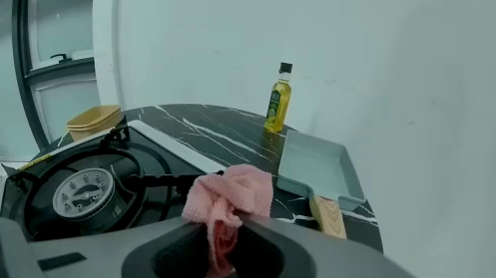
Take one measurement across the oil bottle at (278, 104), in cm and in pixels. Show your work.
Actual span ≈ 20.6 cm
Edges: (272, 130), (288, 63)
Span in pixels = √((288 − 272)² + (130 − 63)²) = 69 px
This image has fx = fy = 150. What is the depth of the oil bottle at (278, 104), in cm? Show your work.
Distance = focal length × actual span / span in pixels = 150 × 20.6 / 69 = 44.8 cm
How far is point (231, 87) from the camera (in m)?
0.874
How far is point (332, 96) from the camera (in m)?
0.542
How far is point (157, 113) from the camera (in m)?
0.530
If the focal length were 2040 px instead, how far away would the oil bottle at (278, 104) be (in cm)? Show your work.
Distance = focal length × actual span / span in pixels = 2040 × 20.6 / 69 = 609.0 cm
